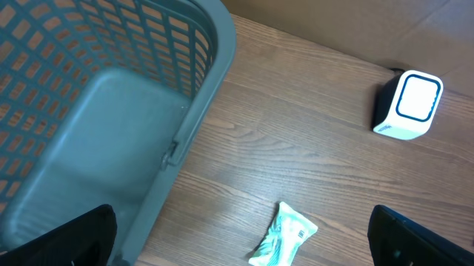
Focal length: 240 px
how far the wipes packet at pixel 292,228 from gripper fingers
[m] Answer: Roughly 0.383 m
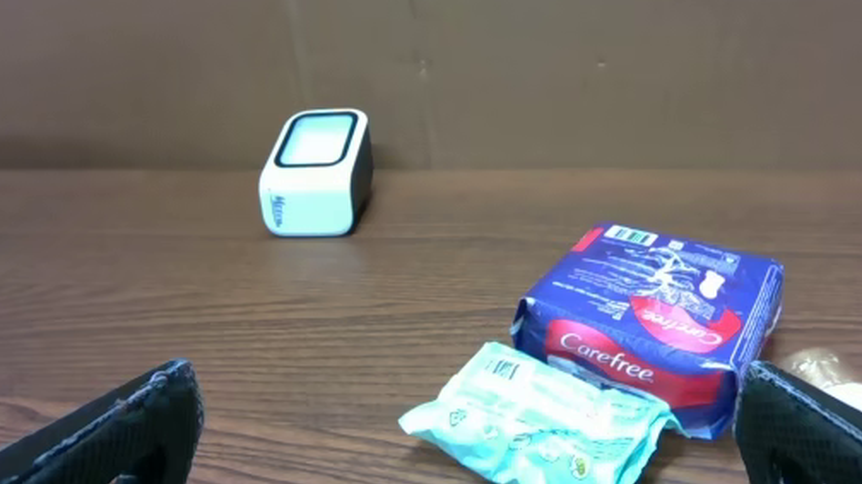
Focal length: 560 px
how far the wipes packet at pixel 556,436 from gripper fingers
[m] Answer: Roughly 0.201 m
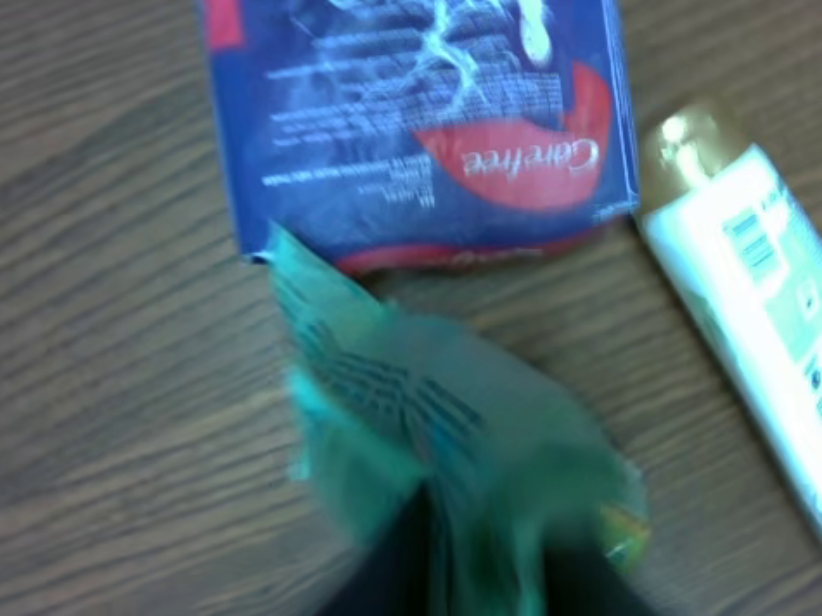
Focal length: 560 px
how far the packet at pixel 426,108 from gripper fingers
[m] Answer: Roughly 0.113 m
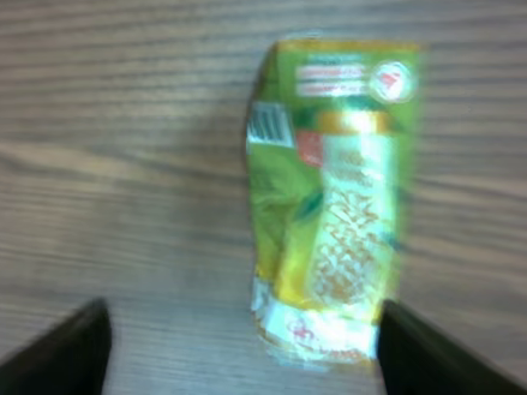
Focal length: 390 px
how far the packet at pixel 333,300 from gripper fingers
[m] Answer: Roughly 0.049 m
